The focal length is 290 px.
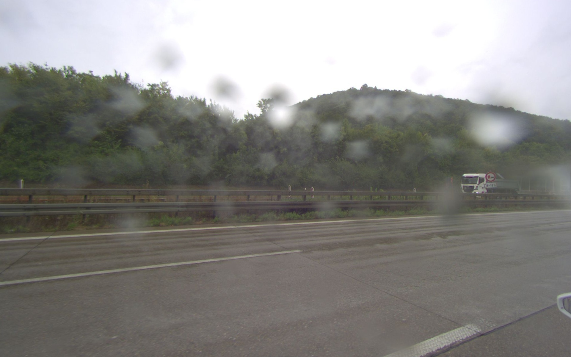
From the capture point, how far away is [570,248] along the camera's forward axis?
7.11 metres

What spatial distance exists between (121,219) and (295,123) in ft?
114

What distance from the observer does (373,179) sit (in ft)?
153

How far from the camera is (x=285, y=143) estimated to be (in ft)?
147

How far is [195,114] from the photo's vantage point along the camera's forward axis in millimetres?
36531

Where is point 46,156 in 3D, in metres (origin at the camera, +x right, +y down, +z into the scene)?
(-23.50, -2.22, 28.56)

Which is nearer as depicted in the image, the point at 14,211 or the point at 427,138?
the point at 14,211

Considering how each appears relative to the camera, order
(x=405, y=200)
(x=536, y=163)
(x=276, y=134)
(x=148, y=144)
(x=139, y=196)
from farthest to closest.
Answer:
(x=276, y=134) → (x=148, y=144) → (x=536, y=163) → (x=405, y=200) → (x=139, y=196)

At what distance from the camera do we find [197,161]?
34745 mm

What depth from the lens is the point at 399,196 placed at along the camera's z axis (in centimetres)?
1598

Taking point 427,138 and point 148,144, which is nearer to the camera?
point 148,144

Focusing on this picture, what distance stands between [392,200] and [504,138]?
12.7m

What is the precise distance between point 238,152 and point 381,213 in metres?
27.6

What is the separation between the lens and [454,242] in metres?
23.1

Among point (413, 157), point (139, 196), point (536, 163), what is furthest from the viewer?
point (413, 157)

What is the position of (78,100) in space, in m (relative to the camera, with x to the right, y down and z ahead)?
(-22.69, -8.36, 31.68)

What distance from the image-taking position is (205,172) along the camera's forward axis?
3398 centimetres

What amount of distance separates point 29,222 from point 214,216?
5.35 m

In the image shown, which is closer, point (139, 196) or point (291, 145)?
point (139, 196)

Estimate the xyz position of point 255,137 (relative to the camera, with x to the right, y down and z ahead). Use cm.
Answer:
(-444, -580, 4102)

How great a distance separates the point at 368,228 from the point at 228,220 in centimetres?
489

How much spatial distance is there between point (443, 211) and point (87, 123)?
35804mm

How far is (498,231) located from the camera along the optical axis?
21759mm
